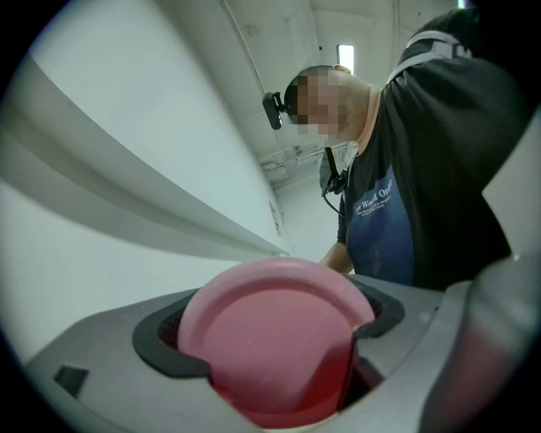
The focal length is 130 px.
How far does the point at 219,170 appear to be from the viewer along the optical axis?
2.153 ft

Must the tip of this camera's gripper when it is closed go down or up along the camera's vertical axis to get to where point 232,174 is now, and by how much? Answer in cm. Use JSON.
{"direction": "up", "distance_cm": 33.7}

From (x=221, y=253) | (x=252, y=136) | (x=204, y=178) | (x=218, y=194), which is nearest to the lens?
(x=204, y=178)

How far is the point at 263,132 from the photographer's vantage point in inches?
72.19

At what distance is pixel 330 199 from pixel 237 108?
2447mm

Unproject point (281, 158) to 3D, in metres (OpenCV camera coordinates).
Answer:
(0.175, -1.136, 2.378)

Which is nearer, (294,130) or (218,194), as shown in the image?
(218,194)

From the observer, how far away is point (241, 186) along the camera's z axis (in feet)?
3.06

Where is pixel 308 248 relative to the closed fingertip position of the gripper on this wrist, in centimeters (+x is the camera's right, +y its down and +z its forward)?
(68.9, 58.4, 233.6)

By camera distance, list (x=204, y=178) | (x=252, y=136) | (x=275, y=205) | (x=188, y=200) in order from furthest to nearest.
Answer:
(x=275, y=205) > (x=252, y=136) > (x=204, y=178) > (x=188, y=200)

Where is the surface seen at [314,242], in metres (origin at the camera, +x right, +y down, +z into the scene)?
(0.835, 0.522, 2.451)

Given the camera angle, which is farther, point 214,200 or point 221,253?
point 221,253

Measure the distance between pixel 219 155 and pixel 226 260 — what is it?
2.170 feet

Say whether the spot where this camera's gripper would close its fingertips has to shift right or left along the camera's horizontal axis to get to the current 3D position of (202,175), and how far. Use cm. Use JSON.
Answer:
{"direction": "left", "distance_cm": 30.4}

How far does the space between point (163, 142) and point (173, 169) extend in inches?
3.95

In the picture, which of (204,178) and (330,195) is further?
(330,195)

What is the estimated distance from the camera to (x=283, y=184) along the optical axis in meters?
3.11

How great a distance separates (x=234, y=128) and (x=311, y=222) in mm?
2168

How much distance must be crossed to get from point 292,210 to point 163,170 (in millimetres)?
2659

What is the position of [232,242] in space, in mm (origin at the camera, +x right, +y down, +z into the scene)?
(-296, 189, 888)

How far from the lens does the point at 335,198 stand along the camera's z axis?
2677mm

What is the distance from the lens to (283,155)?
229.6cm

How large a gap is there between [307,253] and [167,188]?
2452 millimetres

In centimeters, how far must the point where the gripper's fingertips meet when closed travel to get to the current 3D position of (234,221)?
57.8

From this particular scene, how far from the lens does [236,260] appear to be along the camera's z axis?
857 millimetres

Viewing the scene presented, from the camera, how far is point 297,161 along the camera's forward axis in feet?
8.47

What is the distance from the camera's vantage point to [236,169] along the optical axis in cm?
94.5
